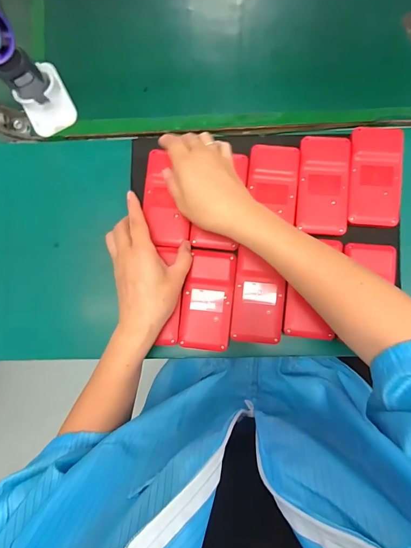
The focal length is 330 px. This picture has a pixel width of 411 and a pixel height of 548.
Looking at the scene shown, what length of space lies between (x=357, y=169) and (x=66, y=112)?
38.9 centimetres

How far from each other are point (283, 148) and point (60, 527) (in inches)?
17.32

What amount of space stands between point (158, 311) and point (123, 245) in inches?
3.36

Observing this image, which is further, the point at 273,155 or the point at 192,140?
the point at 273,155

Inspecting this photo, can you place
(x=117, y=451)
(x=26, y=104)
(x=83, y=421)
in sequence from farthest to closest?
(x=26, y=104) > (x=83, y=421) > (x=117, y=451)

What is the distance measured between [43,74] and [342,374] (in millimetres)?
545

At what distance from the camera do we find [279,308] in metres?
0.40

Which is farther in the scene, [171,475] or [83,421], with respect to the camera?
[83,421]

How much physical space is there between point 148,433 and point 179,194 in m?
0.25

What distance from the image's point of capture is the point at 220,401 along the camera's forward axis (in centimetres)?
39.8

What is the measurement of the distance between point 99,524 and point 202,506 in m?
0.10

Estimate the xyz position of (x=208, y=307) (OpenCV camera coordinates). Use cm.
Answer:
(0.4, 4.2, 40.2)

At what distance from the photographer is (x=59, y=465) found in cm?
28.0

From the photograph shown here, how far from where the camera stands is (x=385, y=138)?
0.41 metres

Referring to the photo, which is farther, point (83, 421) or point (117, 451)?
point (83, 421)

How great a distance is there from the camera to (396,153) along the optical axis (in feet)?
1.34

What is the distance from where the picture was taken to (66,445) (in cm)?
33.2

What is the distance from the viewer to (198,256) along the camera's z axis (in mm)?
408

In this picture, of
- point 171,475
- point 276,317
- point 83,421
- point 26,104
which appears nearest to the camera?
point 171,475

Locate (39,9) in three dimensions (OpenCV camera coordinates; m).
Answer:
(-0.228, -0.362, 0.475)

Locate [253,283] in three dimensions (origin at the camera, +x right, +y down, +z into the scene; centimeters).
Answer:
(5.9, 1.2, 40.1)

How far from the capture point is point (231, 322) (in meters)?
0.40

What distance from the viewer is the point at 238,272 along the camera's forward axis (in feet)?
1.33
